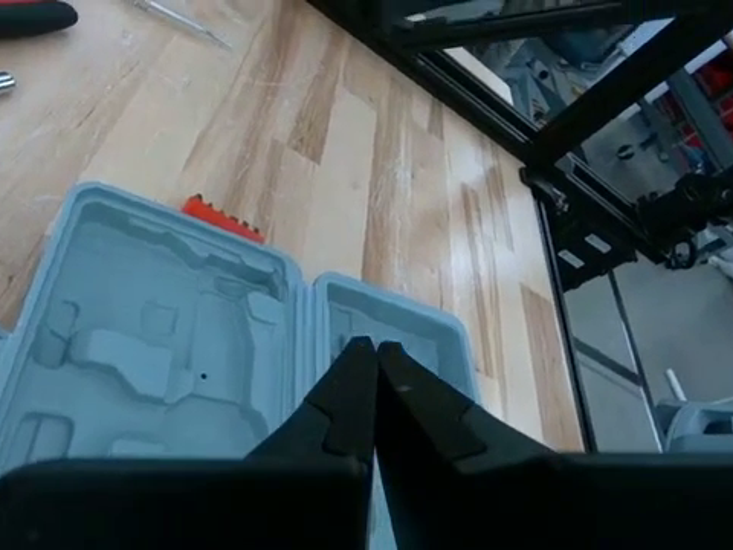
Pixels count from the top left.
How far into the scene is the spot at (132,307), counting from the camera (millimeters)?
221
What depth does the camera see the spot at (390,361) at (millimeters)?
92
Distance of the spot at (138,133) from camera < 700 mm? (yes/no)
Yes.
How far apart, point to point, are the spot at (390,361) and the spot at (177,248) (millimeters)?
188
